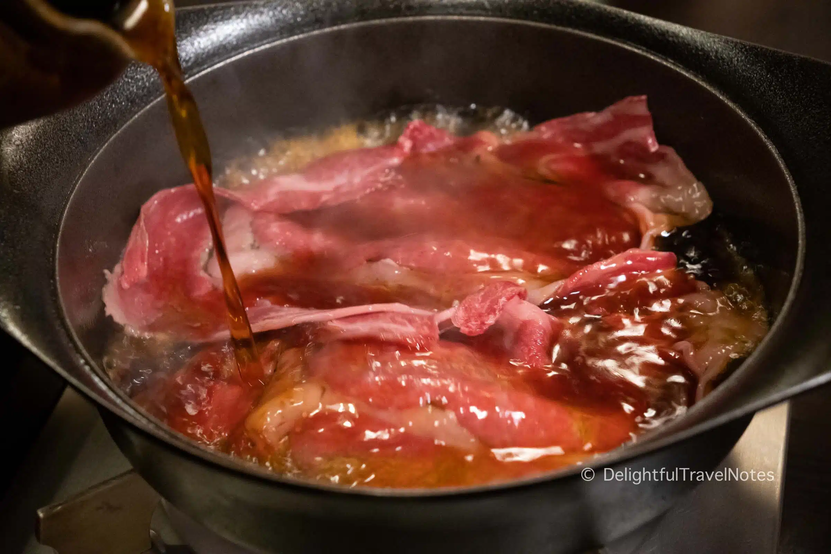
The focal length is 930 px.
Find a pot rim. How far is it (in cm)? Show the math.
Pixel: (309, 485)
Endpoints: (77, 351), (798, 276)
Apparent span = sqrt((798 - 77)**2 + (351 - 276)**2) = 725 px
True span ~ 23.0 cm
Depth = focal length * true span / apparent span = 930 * 23.0 / 725 = 29.5 cm
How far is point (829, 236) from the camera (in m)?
0.349
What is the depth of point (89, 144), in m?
0.412
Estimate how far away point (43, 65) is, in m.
0.303
